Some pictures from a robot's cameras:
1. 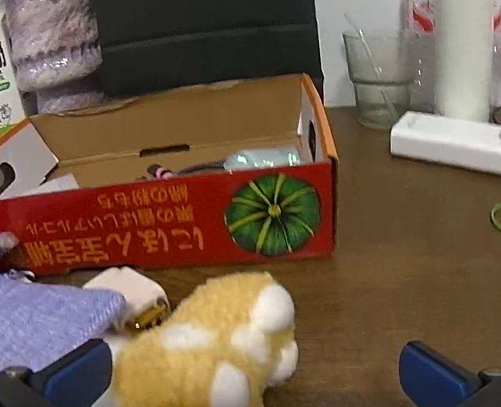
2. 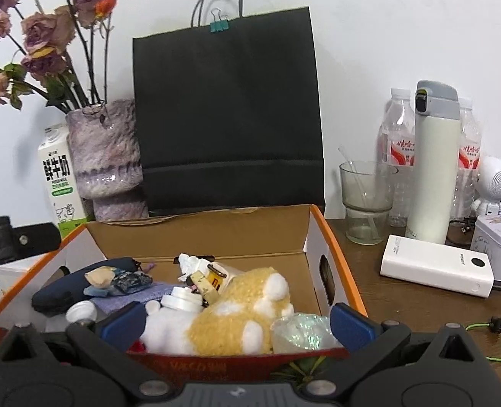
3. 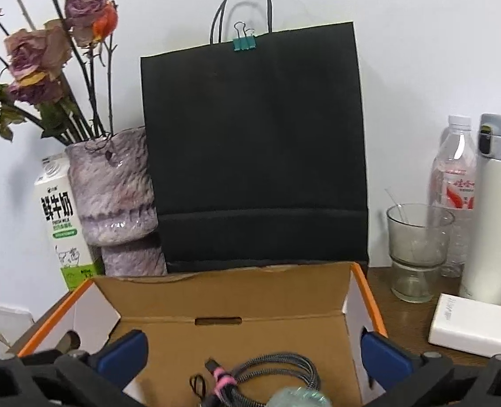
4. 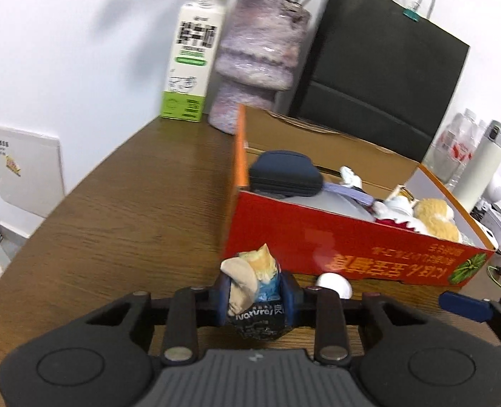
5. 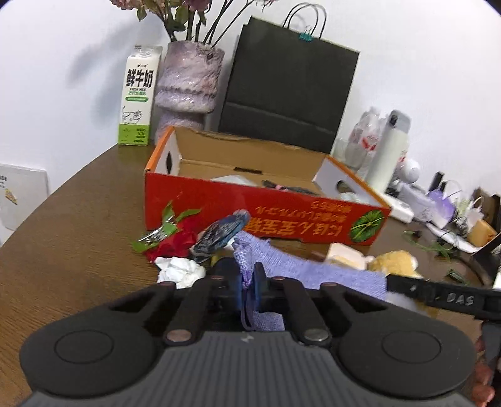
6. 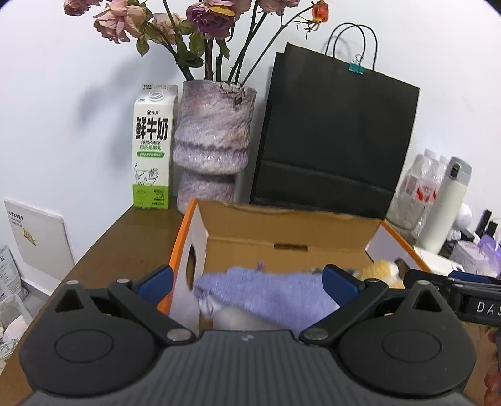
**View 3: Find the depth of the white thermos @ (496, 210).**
From where the picture was taken, the white thermos @ (496, 210) is about 27.4cm away.

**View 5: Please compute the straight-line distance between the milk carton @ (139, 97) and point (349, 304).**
The milk carton @ (139, 97) and point (349, 304) sit about 52.0cm from each other.

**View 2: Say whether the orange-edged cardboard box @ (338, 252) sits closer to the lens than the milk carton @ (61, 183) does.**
yes

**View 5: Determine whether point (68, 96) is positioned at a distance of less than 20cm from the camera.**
no

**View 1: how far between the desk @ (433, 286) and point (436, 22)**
The actual distance between the desk @ (433, 286) and point (436, 22) is close to 29.9cm.

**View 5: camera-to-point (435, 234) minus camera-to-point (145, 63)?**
The depth of point (435, 234) exceeds that of point (145, 63) by 6.9cm.

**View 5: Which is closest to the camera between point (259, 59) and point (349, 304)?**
Of point (259, 59) and point (349, 304), the camera is closer to point (349, 304).

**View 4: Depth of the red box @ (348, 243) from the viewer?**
The camera is separated from the red box @ (348, 243) by 19.4cm.

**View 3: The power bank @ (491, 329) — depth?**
The distance from the camera to the power bank @ (491, 329) comes out to 24.9cm.

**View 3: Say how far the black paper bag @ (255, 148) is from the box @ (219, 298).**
The distance of the black paper bag @ (255, 148) from the box @ (219, 298) is about 17.7cm.

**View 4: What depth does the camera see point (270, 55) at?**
The camera sees point (270, 55) at a depth of 34.9cm.

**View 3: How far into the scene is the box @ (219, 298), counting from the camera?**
The distance from the camera to the box @ (219, 298) is 37.2cm.

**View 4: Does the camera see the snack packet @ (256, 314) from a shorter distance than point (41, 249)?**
yes

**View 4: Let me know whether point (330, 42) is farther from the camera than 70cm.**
no

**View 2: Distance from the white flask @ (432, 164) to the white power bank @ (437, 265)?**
As the crow flies, the white power bank @ (437, 265) to the white flask @ (432, 164) is 12.4cm.

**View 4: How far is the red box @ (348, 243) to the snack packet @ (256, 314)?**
The snack packet @ (256, 314) lies at a distance from the red box @ (348, 243) of about 10.4cm.

